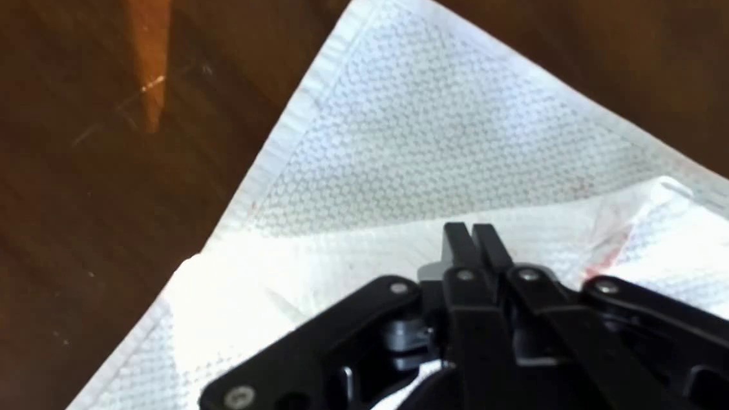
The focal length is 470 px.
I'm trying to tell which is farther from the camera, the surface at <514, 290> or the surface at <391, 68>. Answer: Looking at the surface at <514, 290> and the surface at <391, 68>, the one further back is the surface at <391, 68>.
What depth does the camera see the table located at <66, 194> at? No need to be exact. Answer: The distance from the camera to the table located at <66, 194> comes out to 208 mm.
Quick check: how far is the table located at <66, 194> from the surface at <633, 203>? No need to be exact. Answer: The segment joining the table located at <66, 194> and the surface at <633, 203> has a length of 257 mm.
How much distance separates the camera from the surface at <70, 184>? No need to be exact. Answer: Along the camera's viewing axis, the surface at <70, 184> is 207 mm out.
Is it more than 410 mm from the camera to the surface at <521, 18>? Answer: no
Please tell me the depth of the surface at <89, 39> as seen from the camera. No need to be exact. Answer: The z-distance from the camera to the surface at <89, 39> is 201 mm.
